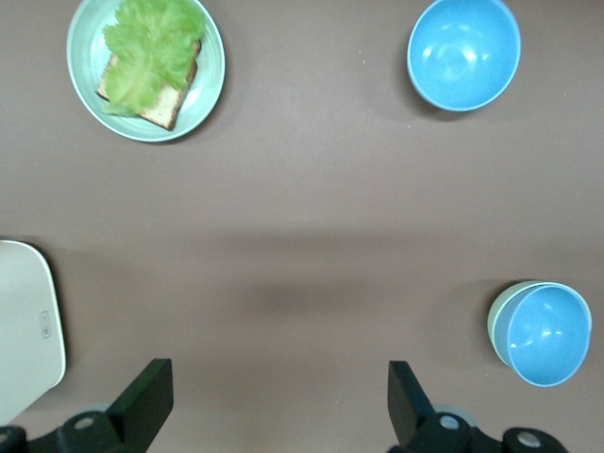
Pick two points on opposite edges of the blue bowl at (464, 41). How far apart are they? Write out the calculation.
Physical size ≈ 13.3 cm
Edges: (408, 55), (519, 55)
Apparent size = 519 - 408 = 111 px
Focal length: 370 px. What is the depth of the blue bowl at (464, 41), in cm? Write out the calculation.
Distance from the camera = focal length × physical size / apparent size = 370 × 13.3 / 111 = 44.3 cm
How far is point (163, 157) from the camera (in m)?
0.51
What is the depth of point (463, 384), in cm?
57.3
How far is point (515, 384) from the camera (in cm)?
57.5
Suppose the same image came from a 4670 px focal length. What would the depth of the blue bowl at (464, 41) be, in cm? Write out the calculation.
Distance from the camera = focal length × physical size / apparent size = 4670 × 13.3 / 111 = 559.6 cm
